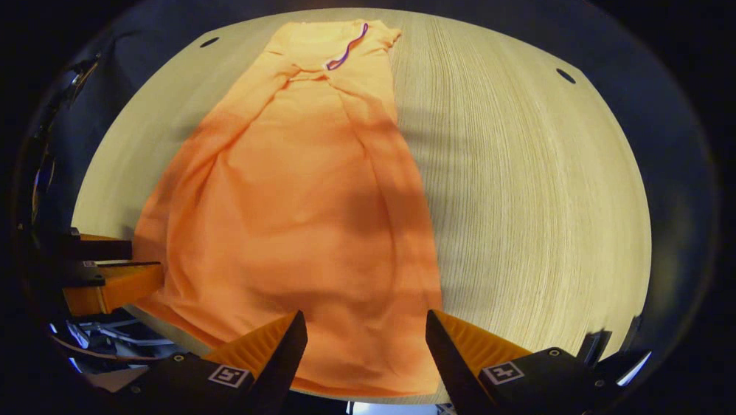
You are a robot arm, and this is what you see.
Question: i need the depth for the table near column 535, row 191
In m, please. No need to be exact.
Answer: 0.20 m

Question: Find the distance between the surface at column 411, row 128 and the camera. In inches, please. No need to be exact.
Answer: 9 in

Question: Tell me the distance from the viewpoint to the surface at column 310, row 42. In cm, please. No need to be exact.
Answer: 26 cm

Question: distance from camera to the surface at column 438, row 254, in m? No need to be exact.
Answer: 0.18 m

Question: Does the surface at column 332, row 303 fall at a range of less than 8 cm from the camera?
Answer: No

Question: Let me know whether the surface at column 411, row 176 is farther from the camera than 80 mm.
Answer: Yes

